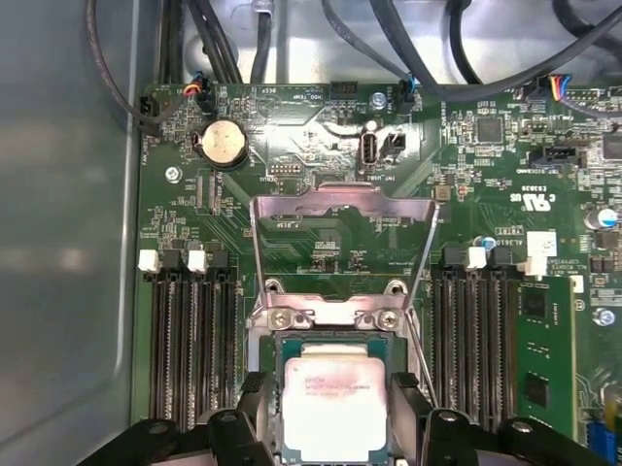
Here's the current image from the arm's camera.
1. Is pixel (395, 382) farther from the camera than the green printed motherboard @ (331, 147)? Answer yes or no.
no
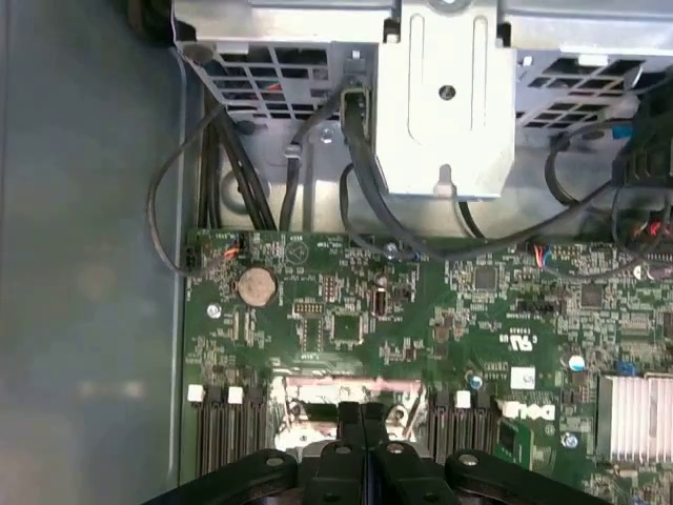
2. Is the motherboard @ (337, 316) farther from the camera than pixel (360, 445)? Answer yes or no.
yes
